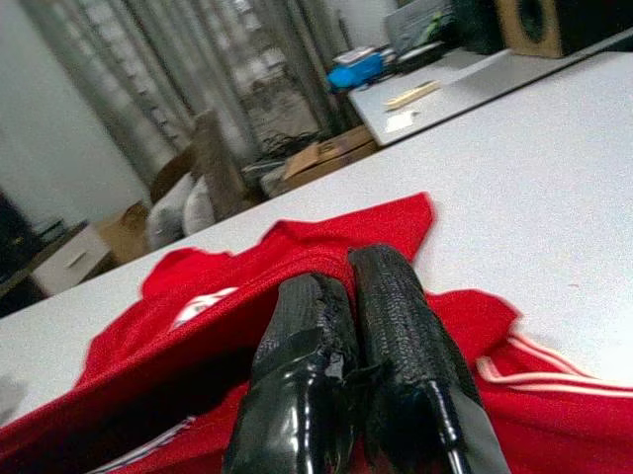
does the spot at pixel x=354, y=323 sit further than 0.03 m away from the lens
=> Yes.
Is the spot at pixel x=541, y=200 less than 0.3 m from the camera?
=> No.
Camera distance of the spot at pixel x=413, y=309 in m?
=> 0.07
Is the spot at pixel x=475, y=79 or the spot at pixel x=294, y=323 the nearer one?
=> spot at pixel x=294, y=323
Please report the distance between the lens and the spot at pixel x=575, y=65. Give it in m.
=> 0.66
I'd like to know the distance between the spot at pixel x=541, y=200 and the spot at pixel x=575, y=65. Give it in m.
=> 0.43
